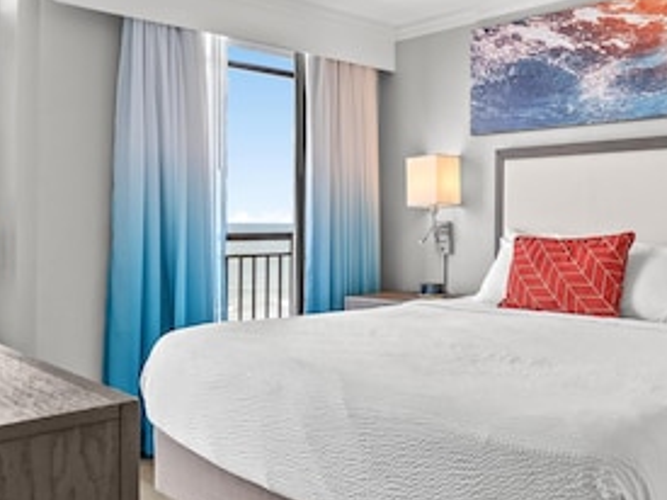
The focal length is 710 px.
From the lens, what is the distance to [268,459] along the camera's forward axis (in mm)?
2117

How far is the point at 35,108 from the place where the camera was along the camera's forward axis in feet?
11.9

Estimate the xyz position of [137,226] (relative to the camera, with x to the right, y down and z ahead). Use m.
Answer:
(-0.99, -0.13, 3.88)

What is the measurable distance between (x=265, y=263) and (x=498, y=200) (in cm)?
196

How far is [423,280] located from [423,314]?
1569 mm

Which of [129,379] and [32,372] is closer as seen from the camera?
[32,372]

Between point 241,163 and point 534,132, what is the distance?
6.88ft

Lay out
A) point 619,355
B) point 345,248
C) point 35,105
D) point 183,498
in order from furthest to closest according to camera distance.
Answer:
point 345,248
point 35,105
point 183,498
point 619,355

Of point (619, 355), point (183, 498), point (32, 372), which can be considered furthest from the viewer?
point (183, 498)

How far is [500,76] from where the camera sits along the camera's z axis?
4.15 metres

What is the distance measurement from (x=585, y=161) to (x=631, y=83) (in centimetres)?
48

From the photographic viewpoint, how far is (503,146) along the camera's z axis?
4203mm

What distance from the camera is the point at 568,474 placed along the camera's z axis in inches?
54.0

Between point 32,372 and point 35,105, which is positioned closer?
point 32,372

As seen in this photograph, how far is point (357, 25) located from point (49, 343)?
2.65 m

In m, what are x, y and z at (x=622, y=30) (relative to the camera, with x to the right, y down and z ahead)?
(1.54, -1.17, 3.52)

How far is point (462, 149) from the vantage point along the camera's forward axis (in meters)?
4.45

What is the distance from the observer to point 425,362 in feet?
7.03

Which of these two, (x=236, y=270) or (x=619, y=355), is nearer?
(x=619, y=355)

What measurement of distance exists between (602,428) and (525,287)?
1949 millimetres

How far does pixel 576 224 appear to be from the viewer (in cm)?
373

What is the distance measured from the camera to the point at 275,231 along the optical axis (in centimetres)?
509

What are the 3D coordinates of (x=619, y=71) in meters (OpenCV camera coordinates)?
(1.53, -0.95, 3.54)
